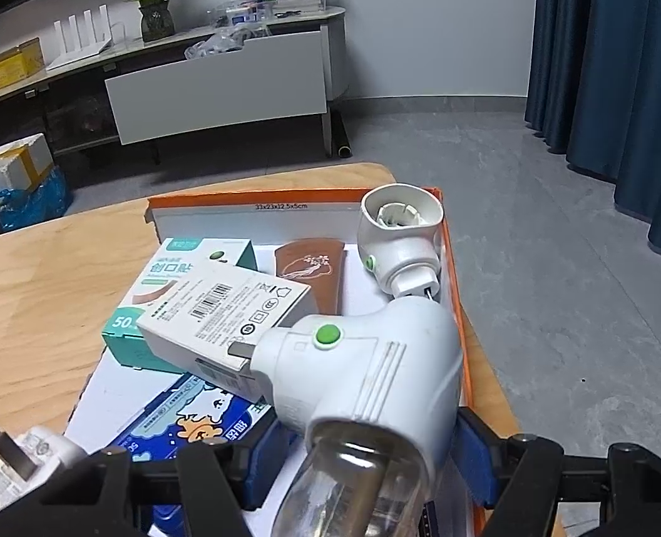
the surface at (226, 452) depth from viewpoint (inches) ... 3.8
further back: the surface at (227, 420) or the surface at (487, 225) ... surface at (487, 225)
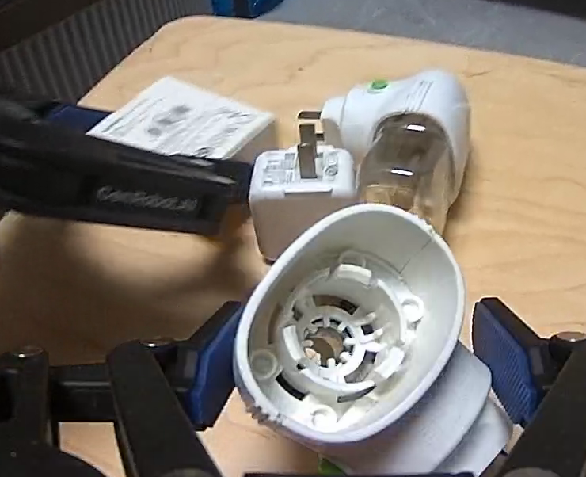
the surface at (409, 402) depth from viewpoint (inches) ... 4.0
further back: the surface at (349, 35) or the surface at (147, 252) ... surface at (349, 35)
